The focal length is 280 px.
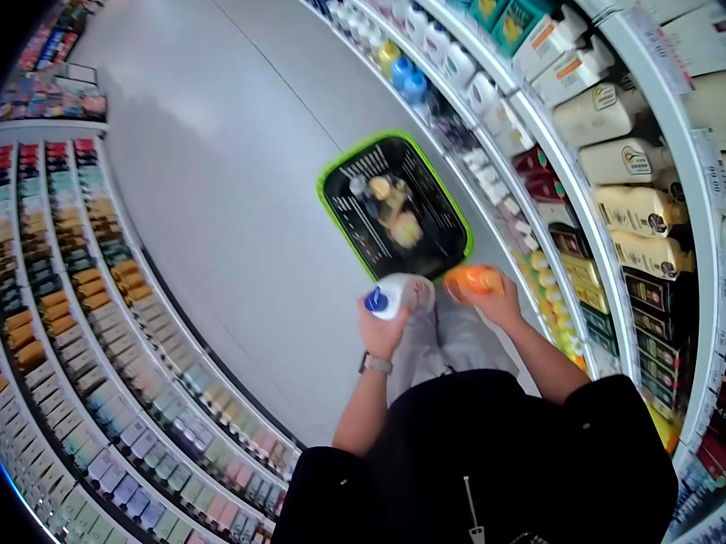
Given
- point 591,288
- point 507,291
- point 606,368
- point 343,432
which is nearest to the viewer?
point 343,432

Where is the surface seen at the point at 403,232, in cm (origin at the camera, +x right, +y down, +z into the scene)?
(16.6, -16.5, 115.2)

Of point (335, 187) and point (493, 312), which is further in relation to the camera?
point (335, 187)

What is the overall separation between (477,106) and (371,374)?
72.8 centimetres

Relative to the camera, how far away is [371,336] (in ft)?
1.750

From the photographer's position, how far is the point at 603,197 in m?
0.371

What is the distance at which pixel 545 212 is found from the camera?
683mm

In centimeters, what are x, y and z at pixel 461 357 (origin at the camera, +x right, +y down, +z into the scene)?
(22.8, 20.1, 60.5)

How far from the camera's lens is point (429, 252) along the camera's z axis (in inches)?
48.54

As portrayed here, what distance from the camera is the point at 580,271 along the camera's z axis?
25.12 inches

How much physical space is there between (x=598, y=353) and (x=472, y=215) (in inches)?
32.59

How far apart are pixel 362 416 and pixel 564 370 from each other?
1.196 ft

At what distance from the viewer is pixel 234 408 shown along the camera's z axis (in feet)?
4.537

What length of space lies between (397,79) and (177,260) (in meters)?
1.504

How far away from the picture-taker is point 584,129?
310 millimetres

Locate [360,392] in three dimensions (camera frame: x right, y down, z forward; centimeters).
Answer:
(-0.8, 21.0, 45.4)

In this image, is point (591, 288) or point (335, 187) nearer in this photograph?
point (591, 288)

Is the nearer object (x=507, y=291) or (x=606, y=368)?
(x=507, y=291)

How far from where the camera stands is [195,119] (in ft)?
3.989

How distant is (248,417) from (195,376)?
1.296ft

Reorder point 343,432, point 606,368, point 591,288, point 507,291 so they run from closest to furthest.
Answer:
1. point 343,432
2. point 507,291
3. point 591,288
4. point 606,368

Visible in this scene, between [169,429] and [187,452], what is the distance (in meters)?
0.152

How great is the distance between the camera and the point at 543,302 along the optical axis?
1019 millimetres
